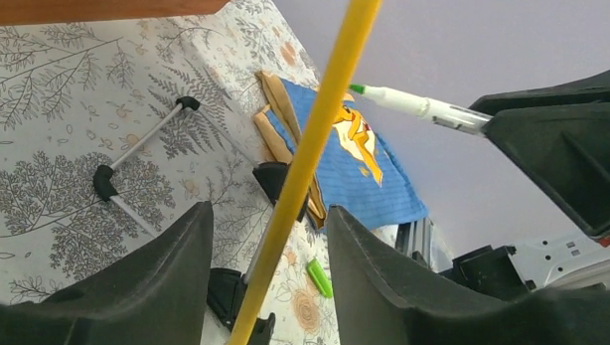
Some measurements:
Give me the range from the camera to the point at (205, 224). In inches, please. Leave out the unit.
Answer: 5
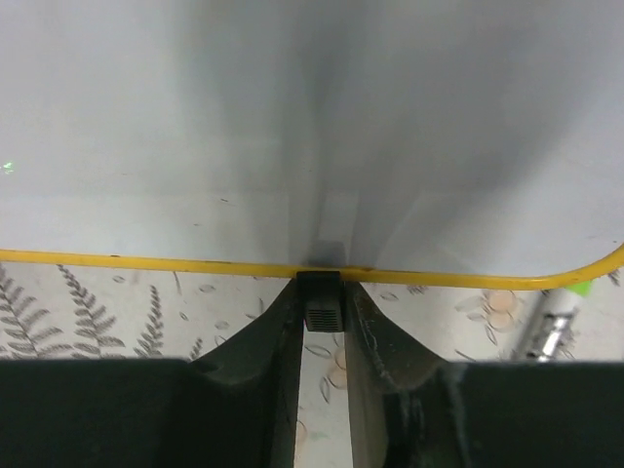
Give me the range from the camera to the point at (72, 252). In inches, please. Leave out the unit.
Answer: 5
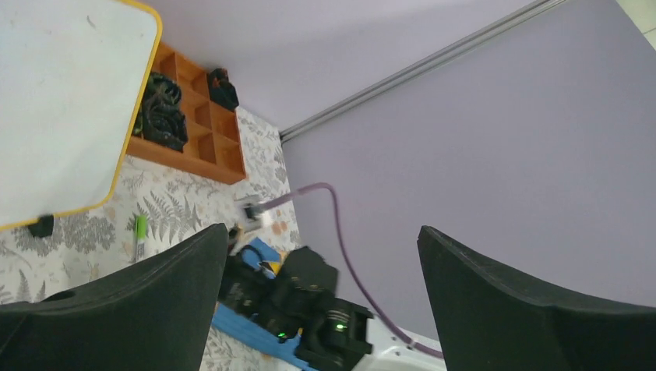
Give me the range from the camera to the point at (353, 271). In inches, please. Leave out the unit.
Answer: 38
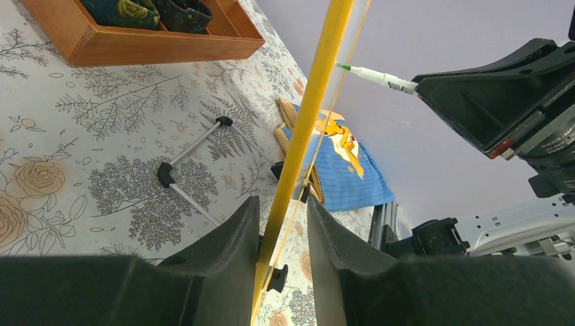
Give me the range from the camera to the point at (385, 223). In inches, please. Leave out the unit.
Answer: 28
